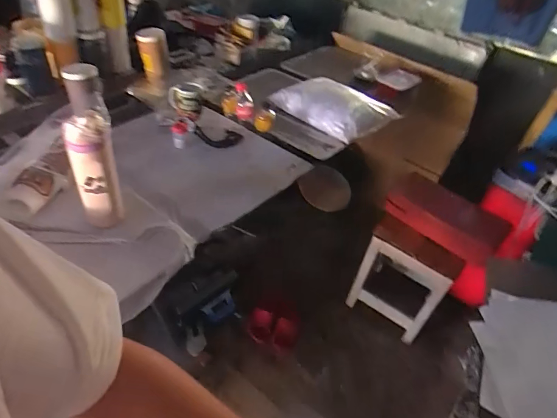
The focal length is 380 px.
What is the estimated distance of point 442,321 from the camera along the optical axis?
1563mm

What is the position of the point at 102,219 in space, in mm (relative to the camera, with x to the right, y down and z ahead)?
(-389, 22, 824)

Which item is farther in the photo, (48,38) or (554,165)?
(554,165)

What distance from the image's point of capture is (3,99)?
1.14 m

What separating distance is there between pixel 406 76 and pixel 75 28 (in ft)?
3.87

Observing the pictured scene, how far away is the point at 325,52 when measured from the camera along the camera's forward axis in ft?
5.43

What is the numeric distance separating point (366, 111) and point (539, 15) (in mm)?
984

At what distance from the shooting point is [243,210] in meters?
0.92

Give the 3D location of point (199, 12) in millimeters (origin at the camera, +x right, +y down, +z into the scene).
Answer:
(-384, -952, 1841)

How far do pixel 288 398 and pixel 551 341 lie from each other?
0.86 meters

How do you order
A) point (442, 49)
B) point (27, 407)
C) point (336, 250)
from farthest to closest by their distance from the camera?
point (336, 250) → point (442, 49) → point (27, 407)

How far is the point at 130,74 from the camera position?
1.37m

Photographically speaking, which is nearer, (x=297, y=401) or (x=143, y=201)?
(x=143, y=201)

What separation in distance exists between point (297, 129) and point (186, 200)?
452 mm

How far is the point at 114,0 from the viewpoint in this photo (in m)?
1.24

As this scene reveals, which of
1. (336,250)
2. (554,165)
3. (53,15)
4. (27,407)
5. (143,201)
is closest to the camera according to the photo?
(27,407)

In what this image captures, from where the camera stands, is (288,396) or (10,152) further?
(288,396)

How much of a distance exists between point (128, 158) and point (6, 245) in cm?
84.9

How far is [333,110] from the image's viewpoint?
1.23 meters

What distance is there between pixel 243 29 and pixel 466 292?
132.5cm

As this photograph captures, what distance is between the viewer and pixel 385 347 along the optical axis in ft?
5.40

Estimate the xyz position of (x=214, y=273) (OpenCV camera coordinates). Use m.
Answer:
(-0.259, 0.260, 1.526)

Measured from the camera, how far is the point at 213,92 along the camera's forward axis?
4.276 feet
